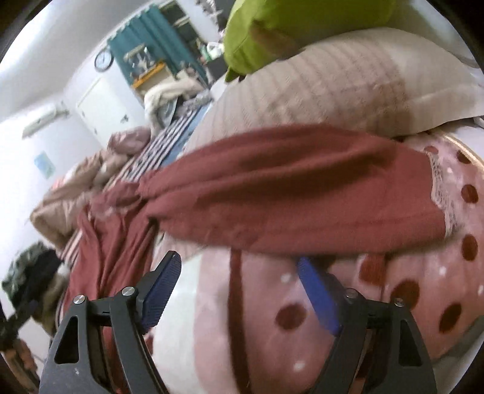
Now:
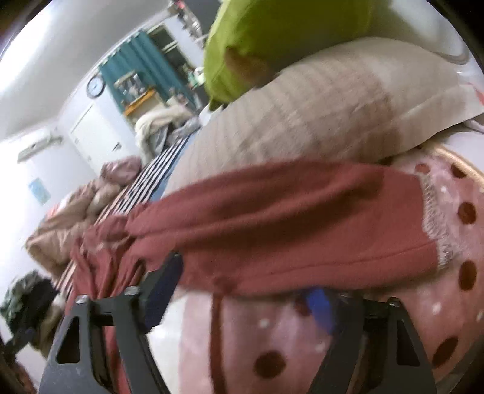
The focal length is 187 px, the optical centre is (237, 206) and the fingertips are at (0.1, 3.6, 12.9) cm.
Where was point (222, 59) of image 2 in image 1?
[246, 32]
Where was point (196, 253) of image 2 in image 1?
[218, 206]
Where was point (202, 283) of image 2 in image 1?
[222, 236]
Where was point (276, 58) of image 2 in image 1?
[302, 34]
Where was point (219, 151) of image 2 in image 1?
[246, 112]
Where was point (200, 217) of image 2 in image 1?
[226, 169]
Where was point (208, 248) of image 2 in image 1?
[231, 201]
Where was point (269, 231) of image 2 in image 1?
[294, 185]
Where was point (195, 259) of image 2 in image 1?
[217, 211]
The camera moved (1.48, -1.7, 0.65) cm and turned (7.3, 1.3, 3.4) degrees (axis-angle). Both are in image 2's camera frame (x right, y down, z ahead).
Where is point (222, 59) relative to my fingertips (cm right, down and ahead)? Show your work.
In image 1: (246, 32)
Lens distortion: too large to triangulate
Depth by eye ≈ 18.7 cm
Right of the camera ≈ -2.0 cm
Down from the camera ≈ -19.0 cm
From the fingertips = (right, down, depth) - fingertips = (-2.0, -19.0, 18.7) - (0.1, 3.6, 12.9) = (-2.1, -22.6, 5.8) cm
Between the fingers? no
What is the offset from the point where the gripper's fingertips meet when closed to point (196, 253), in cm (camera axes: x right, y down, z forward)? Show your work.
In image 1: (218, 206)
Lens distortion: too large to triangulate
Depth by eye ≈ 13.9 cm
Right of the camera ≈ -3.2 cm
Down from the camera ≈ 3.7 cm
From the fingertips = (right, down, depth) - fingertips = (-3.2, 3.7, 13.9) - (0.1, 3.6, 12.9) = (-3.3, 0.1, 1.0) cm
Between the fingers? maybe
